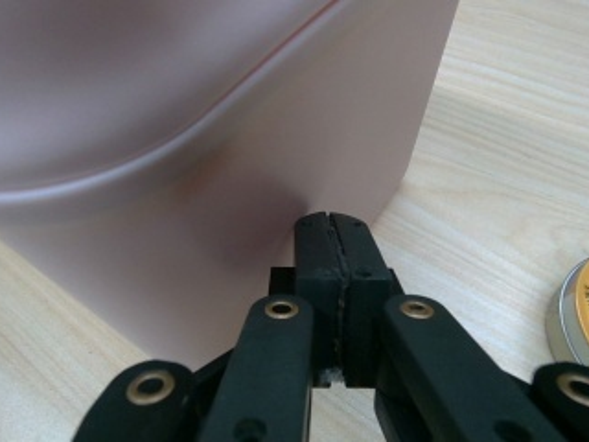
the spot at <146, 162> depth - 6.1 centimeters.
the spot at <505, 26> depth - 28.8 centimeters.
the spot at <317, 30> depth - 7.1 centimeters.
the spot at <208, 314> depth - 10.2 centimeters.
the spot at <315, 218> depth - 11.2 centimeters.
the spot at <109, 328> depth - 16.4 centimeters.
